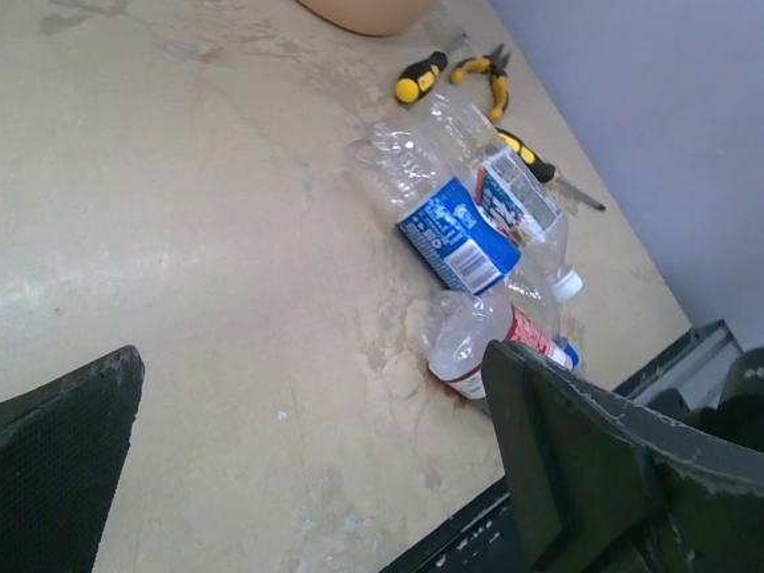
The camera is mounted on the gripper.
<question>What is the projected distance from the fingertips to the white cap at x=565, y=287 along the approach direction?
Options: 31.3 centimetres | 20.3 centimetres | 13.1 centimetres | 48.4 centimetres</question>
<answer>20.3 centimetres</answer>
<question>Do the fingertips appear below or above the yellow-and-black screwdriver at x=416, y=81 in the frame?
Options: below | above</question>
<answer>below</answer>
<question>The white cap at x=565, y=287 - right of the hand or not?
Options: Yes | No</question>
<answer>Yes</answer>
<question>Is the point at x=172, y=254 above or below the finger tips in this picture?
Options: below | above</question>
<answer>above</answer>
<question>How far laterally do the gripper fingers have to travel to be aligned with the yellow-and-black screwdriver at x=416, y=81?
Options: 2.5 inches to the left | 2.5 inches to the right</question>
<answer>2.5 inches to the right</answer>
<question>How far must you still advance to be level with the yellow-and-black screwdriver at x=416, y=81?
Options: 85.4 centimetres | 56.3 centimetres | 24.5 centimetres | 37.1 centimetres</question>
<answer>37.1 centimetres</answer>
